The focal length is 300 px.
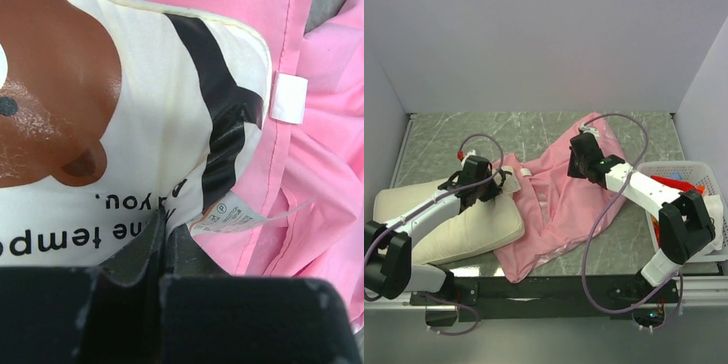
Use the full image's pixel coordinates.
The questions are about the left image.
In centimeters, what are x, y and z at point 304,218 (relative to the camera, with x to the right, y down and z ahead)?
(10.0, 3.0, 24.2)

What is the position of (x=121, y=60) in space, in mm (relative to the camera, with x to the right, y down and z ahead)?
(-29, -58, 141)

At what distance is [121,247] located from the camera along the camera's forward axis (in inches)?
6.17

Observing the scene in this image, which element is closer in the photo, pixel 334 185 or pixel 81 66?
pixel 81 66

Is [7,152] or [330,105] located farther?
[330,105]

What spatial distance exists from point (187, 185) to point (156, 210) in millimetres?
20

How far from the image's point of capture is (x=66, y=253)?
14.6 centimetres

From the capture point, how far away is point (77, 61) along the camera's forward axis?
5.32 inches

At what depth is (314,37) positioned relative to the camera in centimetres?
21.3

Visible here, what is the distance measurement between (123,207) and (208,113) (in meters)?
0.065

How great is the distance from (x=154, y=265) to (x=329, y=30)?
0.230 meters

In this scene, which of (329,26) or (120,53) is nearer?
(120,53)

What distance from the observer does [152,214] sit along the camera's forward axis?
0.160 meters

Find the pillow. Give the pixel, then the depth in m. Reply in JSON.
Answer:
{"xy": [131, 152], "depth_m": 0.150}

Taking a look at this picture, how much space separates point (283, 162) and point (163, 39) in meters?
0.123

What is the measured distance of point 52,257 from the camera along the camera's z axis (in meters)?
0.144

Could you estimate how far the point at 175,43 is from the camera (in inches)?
5.78

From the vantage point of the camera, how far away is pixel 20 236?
0.135 metres
